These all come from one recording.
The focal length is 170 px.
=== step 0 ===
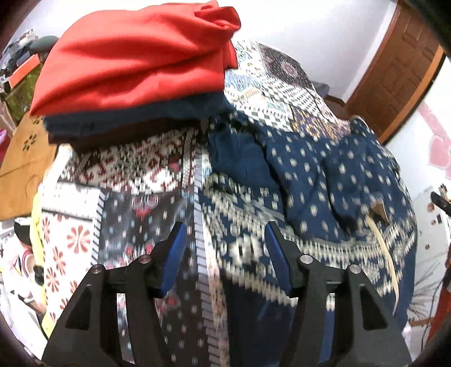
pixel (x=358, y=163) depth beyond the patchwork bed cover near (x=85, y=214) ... 0.031 m.
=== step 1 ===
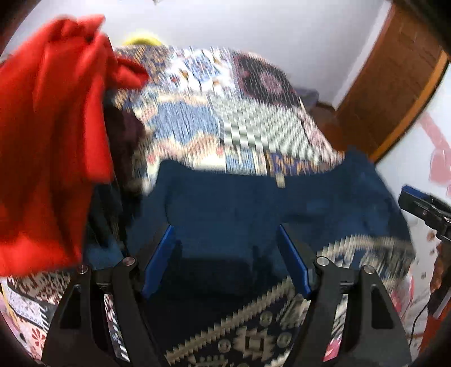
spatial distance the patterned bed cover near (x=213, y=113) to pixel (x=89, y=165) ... 0.262 m.
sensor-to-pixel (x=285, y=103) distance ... 0.475 m.
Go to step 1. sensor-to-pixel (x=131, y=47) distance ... 0.347 m.
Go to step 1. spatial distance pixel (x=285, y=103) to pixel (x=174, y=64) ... 0.340 m.
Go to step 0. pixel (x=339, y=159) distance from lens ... 0.219 m.
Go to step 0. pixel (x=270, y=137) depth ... 0.274 m.
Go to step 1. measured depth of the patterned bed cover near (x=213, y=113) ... 0.297 m.
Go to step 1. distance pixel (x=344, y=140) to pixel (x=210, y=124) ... 1.771 m.
